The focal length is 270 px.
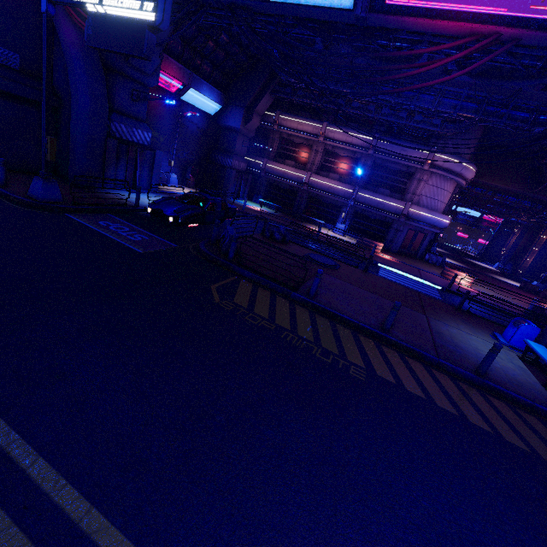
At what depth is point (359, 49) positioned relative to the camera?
16.6 metres

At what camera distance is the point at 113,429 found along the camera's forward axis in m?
3.82

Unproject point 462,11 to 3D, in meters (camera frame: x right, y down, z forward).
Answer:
(4.65, -6.43, 6.71)

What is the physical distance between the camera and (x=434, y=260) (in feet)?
89.7

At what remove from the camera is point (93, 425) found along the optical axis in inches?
149

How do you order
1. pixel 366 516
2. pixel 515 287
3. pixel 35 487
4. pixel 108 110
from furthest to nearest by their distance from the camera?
pixel 515 287, pixel 108 110, pixel 366 516, pixel 35 487

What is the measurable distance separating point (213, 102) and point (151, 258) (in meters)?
21.4

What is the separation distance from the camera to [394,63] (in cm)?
1653

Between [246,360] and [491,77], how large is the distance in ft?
65.5

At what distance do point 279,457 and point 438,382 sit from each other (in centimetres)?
553

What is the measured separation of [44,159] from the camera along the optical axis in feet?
34.9

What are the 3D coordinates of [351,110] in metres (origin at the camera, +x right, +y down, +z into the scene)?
(6.45, -13.43, 22.56)

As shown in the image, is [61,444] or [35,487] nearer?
[35,487]

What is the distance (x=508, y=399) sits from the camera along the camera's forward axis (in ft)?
25.4

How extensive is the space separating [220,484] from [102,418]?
1923 millimetres

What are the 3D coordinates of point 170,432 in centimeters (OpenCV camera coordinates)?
(-151, 234, 402)

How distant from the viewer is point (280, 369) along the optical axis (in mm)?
6043

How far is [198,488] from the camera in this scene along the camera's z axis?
3467 mm

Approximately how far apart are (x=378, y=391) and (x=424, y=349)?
3.35 metres

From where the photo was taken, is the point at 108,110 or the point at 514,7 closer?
the point at 514,7

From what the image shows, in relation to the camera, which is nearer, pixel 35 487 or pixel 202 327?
pixel 35 487

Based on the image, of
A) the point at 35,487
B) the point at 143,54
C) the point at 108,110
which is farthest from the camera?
the point at 108,110

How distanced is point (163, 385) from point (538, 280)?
1786 inches
